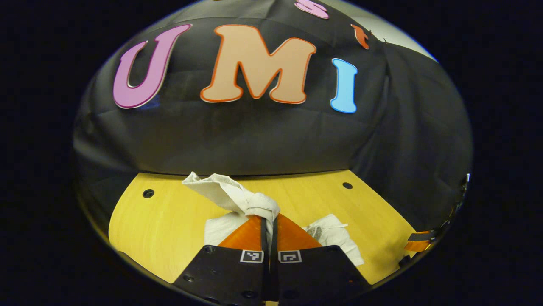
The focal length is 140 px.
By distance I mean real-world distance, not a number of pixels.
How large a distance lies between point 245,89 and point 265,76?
7.2 centimetres

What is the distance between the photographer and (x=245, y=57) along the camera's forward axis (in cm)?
26.8

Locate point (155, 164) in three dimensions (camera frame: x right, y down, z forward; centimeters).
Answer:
(-42.4, 3.4, 35.8)

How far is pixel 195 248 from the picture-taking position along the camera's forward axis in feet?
0.714

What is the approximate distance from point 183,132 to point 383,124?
1010 millimetres

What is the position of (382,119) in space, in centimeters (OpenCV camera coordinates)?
(69.0, -25.9, 60.4)

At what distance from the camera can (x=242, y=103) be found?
35.3 cm

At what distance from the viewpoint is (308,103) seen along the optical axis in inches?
16.67

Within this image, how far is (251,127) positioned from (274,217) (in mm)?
338

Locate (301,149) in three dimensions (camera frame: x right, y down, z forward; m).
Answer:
(0.116, -0.029, 0.521)

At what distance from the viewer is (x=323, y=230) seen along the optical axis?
0.305 m

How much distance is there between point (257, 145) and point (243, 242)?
393mm

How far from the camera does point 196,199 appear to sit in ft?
1.241

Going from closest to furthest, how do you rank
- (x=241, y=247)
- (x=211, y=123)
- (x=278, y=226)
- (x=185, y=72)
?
(x=241, y=247)
(x=278, y=226)
(x=185, y=72)
(x=211, y=123)

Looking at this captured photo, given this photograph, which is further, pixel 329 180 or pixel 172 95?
pixel 329 180

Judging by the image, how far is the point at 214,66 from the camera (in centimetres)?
25.7

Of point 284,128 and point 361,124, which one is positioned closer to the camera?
point 284,128

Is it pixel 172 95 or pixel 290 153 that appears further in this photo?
pixel 290 153

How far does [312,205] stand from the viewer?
0.430 meters

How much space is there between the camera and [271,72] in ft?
1.057

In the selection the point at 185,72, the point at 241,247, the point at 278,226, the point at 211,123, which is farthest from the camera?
the point at 211,123

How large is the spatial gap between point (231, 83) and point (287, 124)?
0.772ft

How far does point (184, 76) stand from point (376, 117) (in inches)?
35.32
